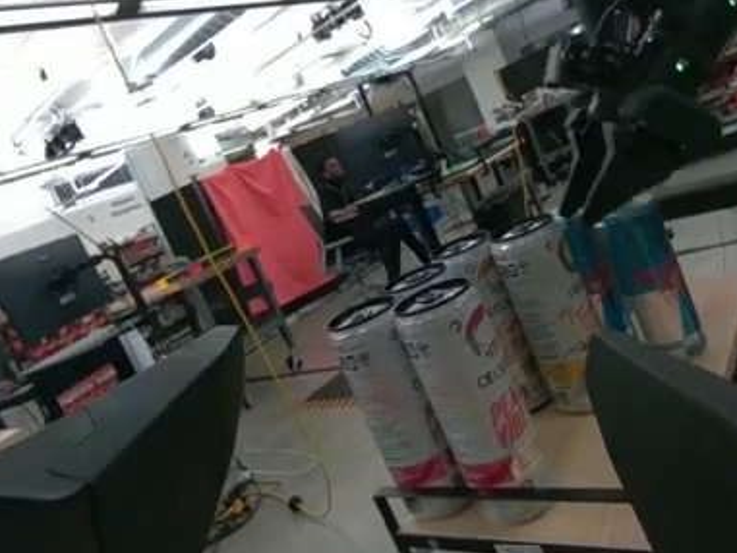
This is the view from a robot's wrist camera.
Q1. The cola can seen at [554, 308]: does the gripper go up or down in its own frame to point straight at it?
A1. Down.

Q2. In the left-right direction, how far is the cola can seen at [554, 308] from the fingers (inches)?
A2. 5.4 inches right.

